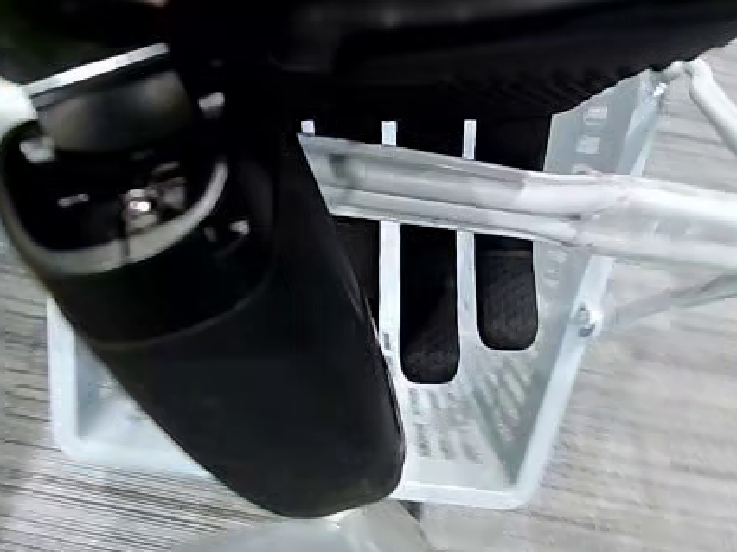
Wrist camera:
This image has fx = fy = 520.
Query: Let me know the depth of the spot at (632,518).
a) 85.6 centimeters
b) 39.0 centimeters
c) 127.0 centimeters
d) 57.8 centimeters
Result: d
Query: Can you tell how far the spot at (606,402) is from the camera?
a) 29.8 centimeters
b) 62.6 centimeters
Result: b
Query: What is the depth value of the spot at (270,402)?
a) 7.2 centimeters
b) 3.4 centimeters
c) 4.9 centimeters
Result: a
Query: What's the camera's distance to the spot at (248,483)?
a) 45.9 centimeters
b) 26.5 centimeters
c) 8.8 centimeters
d) 15.3 centimeters
Result: c
Query: Let me know the depth of the spot at (656,502).
a) 58.4 centimeters
b) 167.8 centimeters
c) 284.4 centimeters
d) 99.0 centimeters
Result: a
Query: Compute the depth of the spot at (397,215) in camera coordinates.
a) 10.5 centimeters
b) 21.2 centimeters
c) 86.4 centimeters
d) 42.8 centimeters
Result: a
Query: How much distance separates the camera from the spot at (63,82)?
a) 3.0 centimeters
b) 5.2 centimeters
Result: b
Query: Taking depth into account, what's the distance between the spot at (606,402) and the spot at (270,402)?
a) 64.8 centimeters
b) 31.3 centimeters
c) 134.2 centimeters
d) 277.7 centimeters
Result: a
